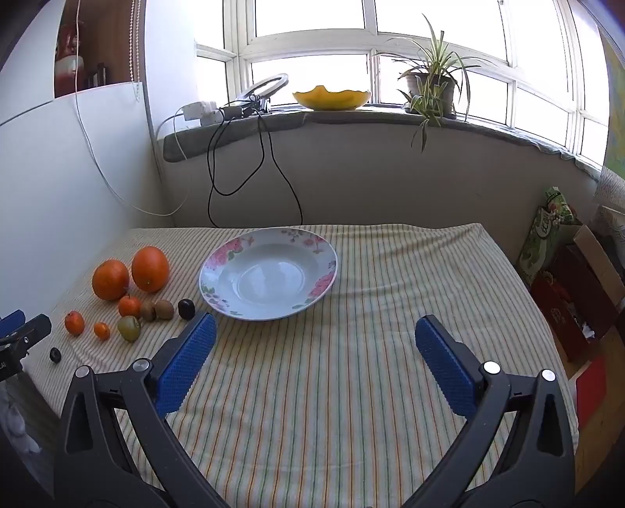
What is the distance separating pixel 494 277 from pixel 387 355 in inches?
8.04

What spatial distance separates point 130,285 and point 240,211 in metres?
0.373

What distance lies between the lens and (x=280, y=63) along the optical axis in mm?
1010

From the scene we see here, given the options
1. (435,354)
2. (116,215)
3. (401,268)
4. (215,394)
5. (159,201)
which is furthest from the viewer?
(159,201)

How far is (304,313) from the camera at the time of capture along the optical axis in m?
0.266

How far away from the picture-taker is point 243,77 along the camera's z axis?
102.0 centimetres

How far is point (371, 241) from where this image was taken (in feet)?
1.220

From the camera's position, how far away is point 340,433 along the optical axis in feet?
0.490

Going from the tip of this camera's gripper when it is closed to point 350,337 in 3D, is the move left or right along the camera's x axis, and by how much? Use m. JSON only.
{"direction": "right", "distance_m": 0.036}

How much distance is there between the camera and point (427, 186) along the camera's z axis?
1.765ft

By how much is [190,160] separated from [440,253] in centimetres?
62.3

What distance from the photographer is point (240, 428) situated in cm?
15.4

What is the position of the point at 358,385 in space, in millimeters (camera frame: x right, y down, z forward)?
(40, 123, 186)

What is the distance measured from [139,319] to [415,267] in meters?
0.391

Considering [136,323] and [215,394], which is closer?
[215,394]

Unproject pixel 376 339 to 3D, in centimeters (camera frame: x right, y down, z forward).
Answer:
(6.4, 9.4, 22.6)

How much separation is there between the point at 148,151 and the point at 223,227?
334 millimetres

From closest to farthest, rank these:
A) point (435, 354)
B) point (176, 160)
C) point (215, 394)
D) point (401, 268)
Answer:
point (435, 354)
point (215, 394)
point (401, 268)
point (176, 160)

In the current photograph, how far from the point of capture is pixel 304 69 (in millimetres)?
1027

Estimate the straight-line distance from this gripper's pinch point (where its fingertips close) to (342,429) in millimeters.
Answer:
115

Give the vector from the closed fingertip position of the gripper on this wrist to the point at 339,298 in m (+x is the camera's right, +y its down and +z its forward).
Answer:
(0.029, 0.025, 0.151)

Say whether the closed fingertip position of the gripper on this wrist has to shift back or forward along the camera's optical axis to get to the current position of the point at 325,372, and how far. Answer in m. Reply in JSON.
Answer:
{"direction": "forward", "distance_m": 0.071}

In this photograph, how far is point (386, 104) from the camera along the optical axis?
104.3 cm

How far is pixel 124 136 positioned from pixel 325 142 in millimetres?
529

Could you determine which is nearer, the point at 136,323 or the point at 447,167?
the point at 136,323

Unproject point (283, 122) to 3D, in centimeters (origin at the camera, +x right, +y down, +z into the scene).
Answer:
(-7.0, -28.5, 49.4)

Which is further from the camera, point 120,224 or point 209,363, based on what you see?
point 120,224
